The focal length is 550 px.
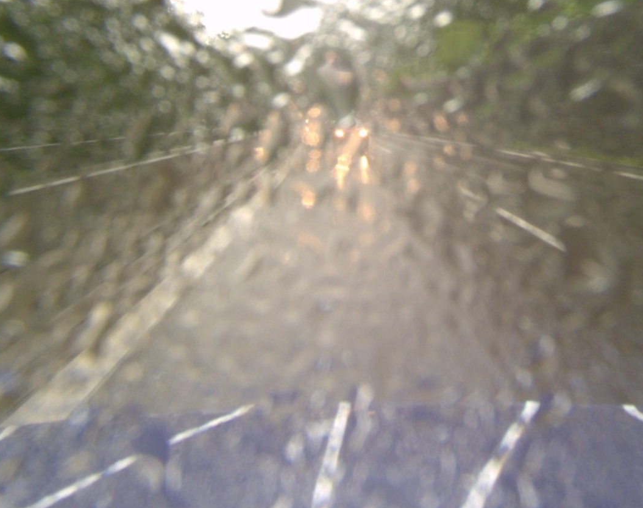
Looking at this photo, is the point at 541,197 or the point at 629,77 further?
the point at 629,77

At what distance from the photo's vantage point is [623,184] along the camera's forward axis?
11.2 metres

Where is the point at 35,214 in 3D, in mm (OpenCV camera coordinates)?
(-2901, -427, 5842)

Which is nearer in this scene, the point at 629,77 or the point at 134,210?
the point at 134,210

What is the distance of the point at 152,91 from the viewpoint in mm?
23990

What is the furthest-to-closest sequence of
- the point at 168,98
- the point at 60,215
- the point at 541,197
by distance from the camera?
1. the point at 168,98
2. the point at 541,197
3. the point at 60,215

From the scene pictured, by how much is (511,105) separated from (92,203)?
889 inches

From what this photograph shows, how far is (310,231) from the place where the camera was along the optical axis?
27.2 ft

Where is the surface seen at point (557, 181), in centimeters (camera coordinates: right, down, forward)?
(528, -160, 1214)

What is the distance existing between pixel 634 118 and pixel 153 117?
1600 centimetres

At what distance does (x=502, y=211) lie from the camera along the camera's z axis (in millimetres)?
8874

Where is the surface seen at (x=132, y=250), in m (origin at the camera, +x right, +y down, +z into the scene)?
(-2.25, -0.08, 6.92)

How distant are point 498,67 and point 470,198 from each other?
70.1 feet

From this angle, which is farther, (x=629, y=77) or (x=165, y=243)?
(x=629, y=77)

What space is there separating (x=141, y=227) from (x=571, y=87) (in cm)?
1700

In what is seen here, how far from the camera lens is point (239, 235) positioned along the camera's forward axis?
8.36 meters

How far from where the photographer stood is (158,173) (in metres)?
9.67

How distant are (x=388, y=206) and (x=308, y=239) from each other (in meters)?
2.38

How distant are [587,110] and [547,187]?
8.19 meters

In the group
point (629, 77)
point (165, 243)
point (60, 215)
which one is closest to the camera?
point (60, 215)

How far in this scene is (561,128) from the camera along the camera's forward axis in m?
19.1

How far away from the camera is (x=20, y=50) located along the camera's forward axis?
14.4 m

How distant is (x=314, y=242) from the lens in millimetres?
7227
